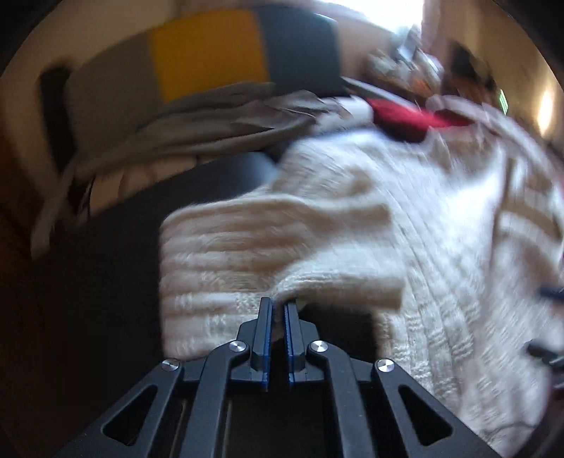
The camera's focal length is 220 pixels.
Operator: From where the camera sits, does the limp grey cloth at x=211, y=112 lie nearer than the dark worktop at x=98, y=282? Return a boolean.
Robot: False
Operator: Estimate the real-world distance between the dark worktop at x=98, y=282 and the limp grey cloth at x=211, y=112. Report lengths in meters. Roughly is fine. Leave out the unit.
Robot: 0.55
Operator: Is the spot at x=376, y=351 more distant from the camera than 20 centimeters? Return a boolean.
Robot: False
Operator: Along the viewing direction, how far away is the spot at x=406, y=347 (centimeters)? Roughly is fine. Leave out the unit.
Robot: 11
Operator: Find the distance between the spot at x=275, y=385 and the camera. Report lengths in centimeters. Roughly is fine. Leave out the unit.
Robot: 12
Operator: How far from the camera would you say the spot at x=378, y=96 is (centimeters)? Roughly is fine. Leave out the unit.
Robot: 63
